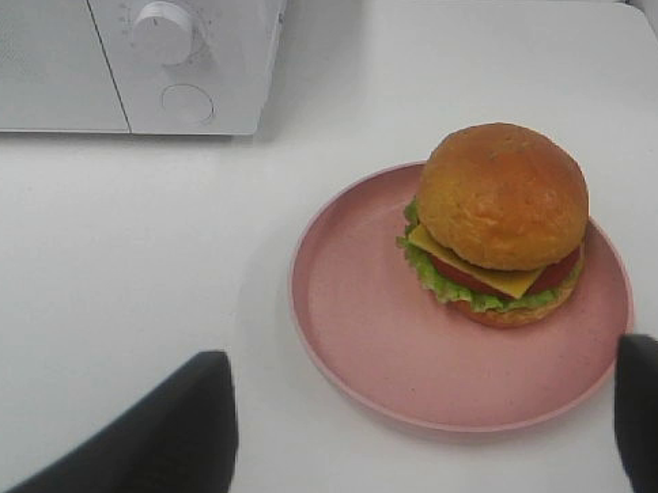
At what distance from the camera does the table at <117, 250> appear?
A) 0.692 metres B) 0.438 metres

B) 0.438 metres

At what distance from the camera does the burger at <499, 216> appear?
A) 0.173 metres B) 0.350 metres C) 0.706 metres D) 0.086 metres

B) 0.350 metres

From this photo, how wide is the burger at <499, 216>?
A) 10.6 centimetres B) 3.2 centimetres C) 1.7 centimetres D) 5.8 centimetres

A) 10.6 centimetres

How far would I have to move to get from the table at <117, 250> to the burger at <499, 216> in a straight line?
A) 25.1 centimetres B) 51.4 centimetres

A) 25.1 centimetres

